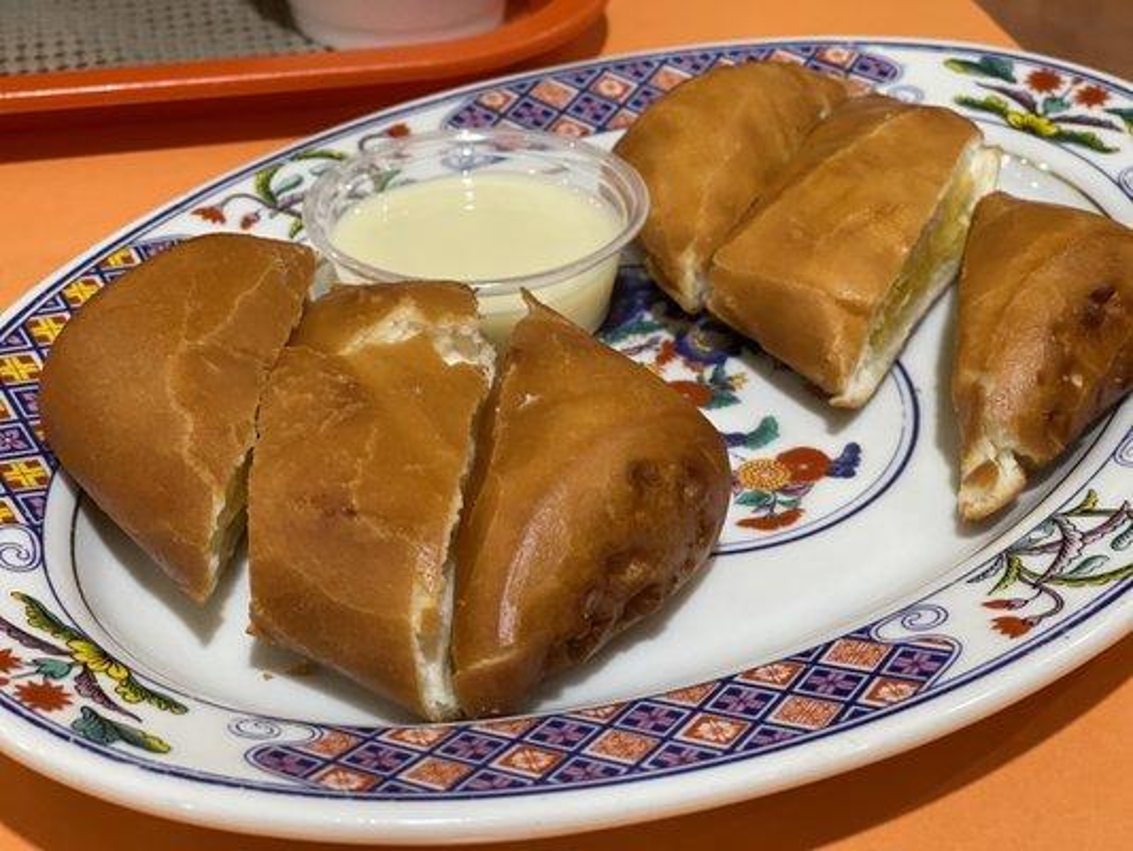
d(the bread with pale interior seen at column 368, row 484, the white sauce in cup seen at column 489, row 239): 11.3 cm
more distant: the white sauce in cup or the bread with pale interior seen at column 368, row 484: the white sauce in cup
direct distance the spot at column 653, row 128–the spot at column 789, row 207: 4.4 cm
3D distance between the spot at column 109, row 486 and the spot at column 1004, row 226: 18.0 cm
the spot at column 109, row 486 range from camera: 41.4 cm
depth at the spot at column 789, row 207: 47.3 cm
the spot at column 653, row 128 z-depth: 50.3 cm
